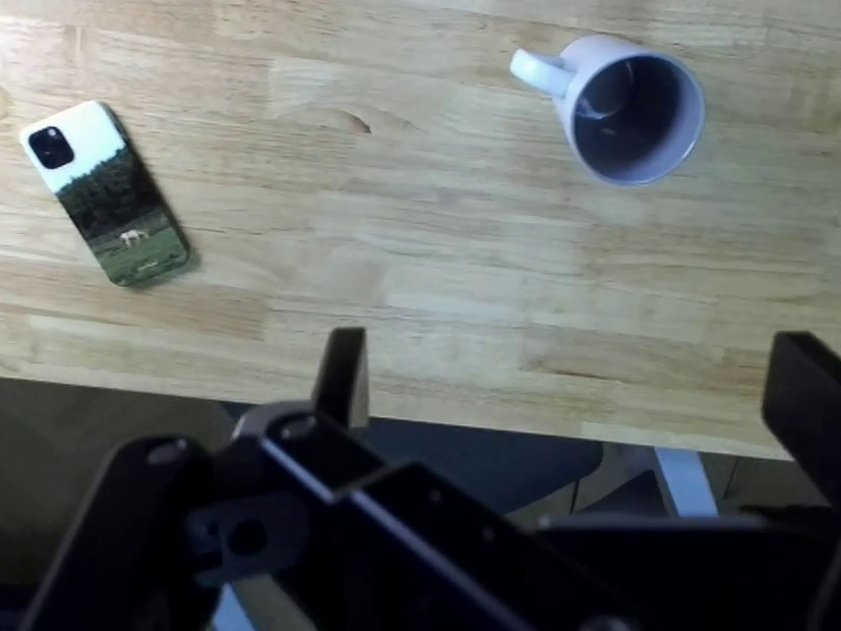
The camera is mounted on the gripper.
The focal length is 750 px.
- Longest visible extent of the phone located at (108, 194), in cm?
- Best guess, 15.3cm.
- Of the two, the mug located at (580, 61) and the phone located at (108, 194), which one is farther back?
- Looks like the phone.
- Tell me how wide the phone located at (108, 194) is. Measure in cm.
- About 7.7cm, judging by the image.
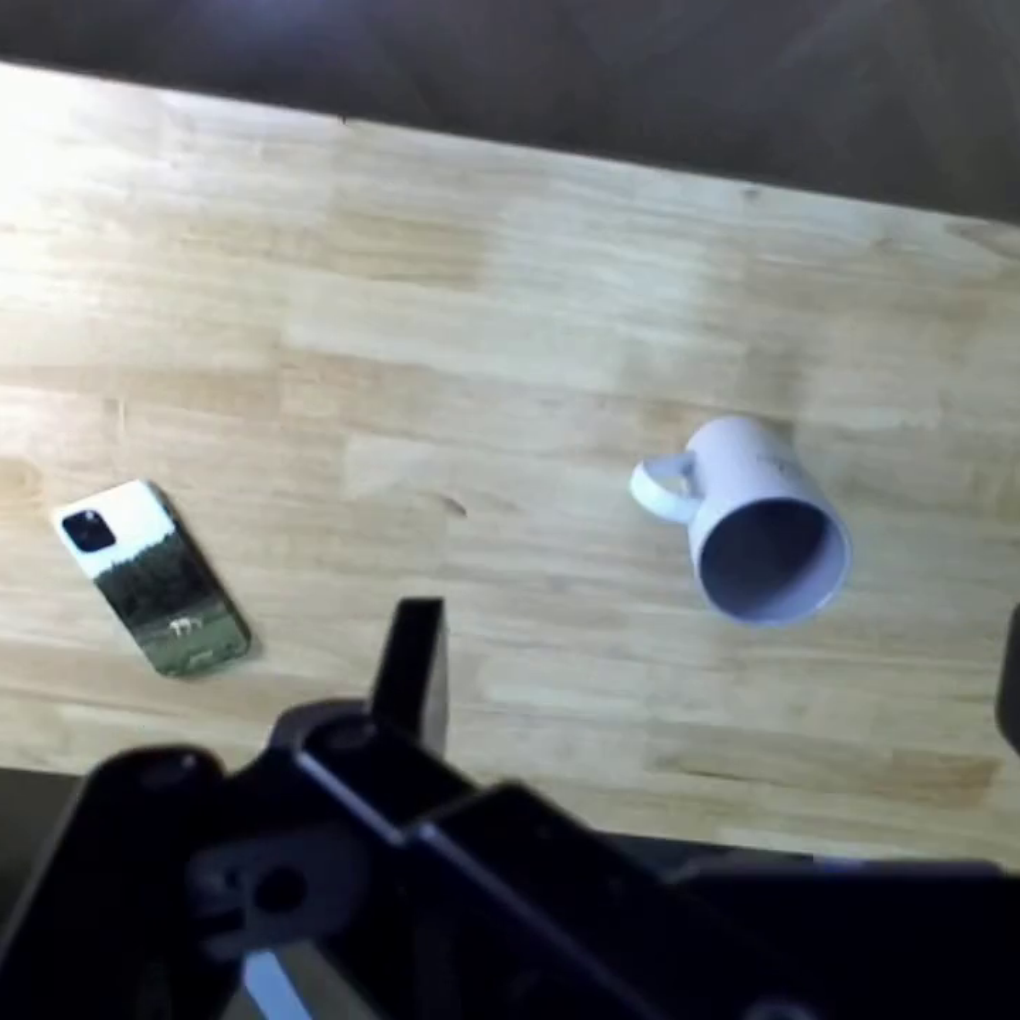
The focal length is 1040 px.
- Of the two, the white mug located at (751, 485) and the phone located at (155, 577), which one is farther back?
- Looks like the phone.
